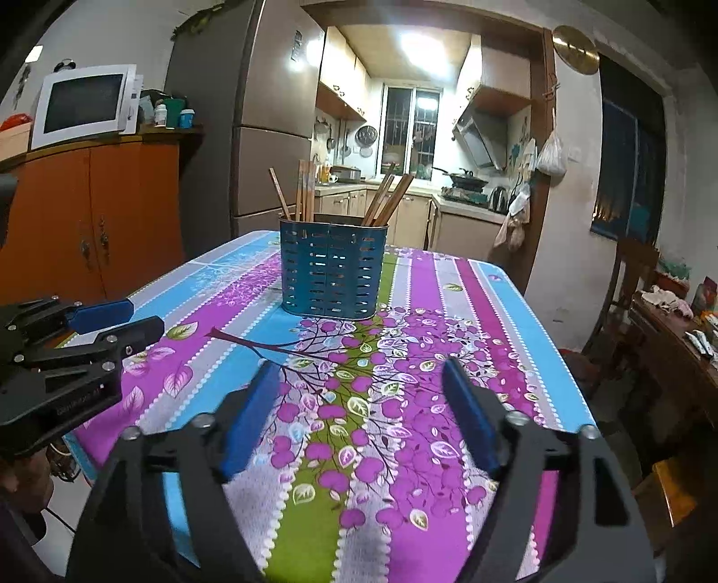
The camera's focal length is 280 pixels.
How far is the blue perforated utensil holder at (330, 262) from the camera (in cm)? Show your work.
Real span ≈ 14.3 cm
Edges: (281, 263), (381, 270)
Span in pixels = √((381 - 281)² + (270 - 263)²) = 100 px
Depth = focal length × real span / span in pixels = 280 × 14.3 / 100 = 40.0 cm
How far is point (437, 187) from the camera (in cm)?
334.4
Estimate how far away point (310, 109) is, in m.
1.166
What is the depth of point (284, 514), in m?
0.151
